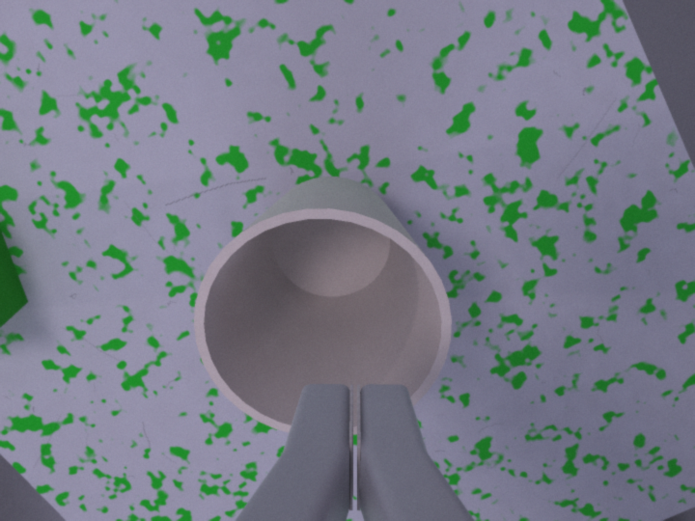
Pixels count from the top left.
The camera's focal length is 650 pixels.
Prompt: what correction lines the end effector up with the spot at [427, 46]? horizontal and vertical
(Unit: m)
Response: right: 0.026 meters, then up: 0.064 meters

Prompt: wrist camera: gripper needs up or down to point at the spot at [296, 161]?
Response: up

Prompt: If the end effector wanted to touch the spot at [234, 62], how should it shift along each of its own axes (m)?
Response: left: 0.046 meters, then up: 0.058 meters, then forward: 0.141 meters

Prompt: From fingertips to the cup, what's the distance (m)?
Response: approximately 0.138 meters

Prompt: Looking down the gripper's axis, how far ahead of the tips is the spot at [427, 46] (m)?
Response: approximately 0.141 meters

